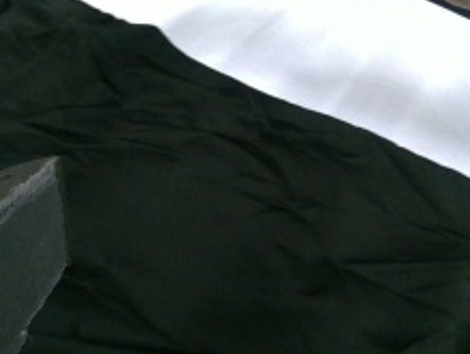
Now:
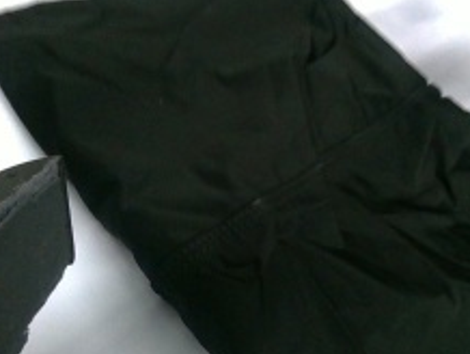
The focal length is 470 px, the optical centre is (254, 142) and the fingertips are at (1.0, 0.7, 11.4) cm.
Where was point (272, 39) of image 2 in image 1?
out of view
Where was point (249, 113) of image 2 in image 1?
out of view
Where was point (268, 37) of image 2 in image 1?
out of view
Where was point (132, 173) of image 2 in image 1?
out of view
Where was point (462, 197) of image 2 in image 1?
[128, 90]
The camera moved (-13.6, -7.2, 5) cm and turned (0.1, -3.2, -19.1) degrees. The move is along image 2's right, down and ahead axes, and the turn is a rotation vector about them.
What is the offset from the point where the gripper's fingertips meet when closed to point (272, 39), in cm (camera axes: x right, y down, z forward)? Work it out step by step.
Match in image 1: out of view, so can't triangulate
Depth by eye: about 21.4 cm
Right of the camera = (x - centre x) * depth / focal length = (272 - 254) * 21.4 / 470 = 0.8 cm
Down from the camera = (y - centre y) * depth / focal length = (39 - 142) * 21.4 / 470 = -4.7 cm
From the fingertips = (right, down, depth) - fingertips = (0.8, -4.7, 21.4) - (1.0, 0.7, 11.4) = (-0.2, -5.4, 10.0) cm
Would closing now pinch that exact spot? no
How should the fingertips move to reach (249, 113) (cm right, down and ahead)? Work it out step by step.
Match in image 1: out of view, so can't triangulate
Depth by eye: about 18.6 cm
Right of the camera = (x - centre x) * depth / focal length = (249 - 254) * 18.6 / 470 = -0.2 cm
Down from the camera = (y - centre y) * depth / focal length = (113 - 142) * 18.6 / 470 = -1.1 cm
From the fingertips = (right, down, depth) - fingertips = (-0.2, -1.1, 18.6) - (1.0, 0.7, 11.4) = (-1.2, -1.8, 7.2) cm
Would closing now pinch that exact spot? no
